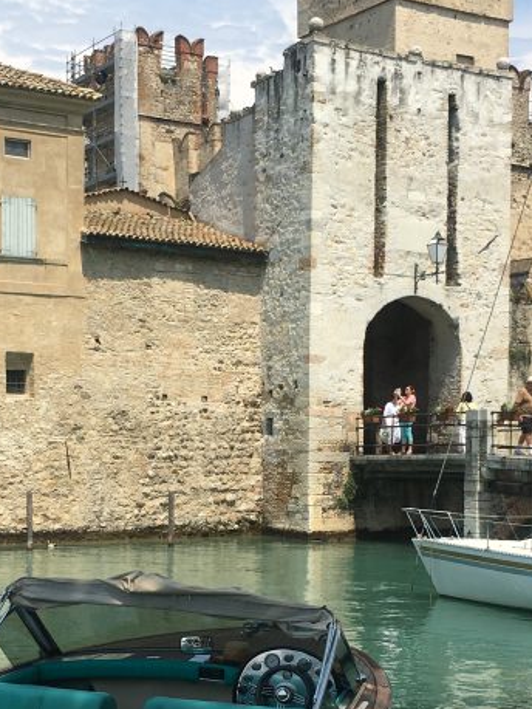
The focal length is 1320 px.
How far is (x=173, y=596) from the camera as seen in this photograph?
8595mm

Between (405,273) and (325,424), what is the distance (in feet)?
14.3

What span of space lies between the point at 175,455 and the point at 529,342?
1038 centimetres

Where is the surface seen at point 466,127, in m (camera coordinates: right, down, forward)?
(4.97, -5.59, 33.99)

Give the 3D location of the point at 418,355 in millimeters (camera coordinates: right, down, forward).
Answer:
(4322, 52, 38010)

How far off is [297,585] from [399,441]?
9.17 meters

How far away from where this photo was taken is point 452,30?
3871 centimetres

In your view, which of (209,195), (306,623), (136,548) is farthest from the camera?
(209,195)

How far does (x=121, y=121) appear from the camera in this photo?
40309 millimetres

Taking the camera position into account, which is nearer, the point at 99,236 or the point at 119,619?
the point at 119,619

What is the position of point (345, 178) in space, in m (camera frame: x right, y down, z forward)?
(1.86, -4.10, 31.92)

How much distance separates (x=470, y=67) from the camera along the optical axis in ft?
115

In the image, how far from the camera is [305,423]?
3136 cm

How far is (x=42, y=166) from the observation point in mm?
29568

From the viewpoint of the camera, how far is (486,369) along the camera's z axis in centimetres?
3416

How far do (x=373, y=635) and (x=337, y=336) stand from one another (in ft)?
48.3

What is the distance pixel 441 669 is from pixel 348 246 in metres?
17.6

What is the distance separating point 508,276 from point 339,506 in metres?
8.00

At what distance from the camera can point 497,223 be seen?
3444 cm

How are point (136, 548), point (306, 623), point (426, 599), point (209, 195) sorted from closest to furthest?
point (306, 623) → point (426, 599) → point (136, 548) → point (209, 195)

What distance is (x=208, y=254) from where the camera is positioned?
105ft

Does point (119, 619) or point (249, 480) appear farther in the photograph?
point (249, 480)
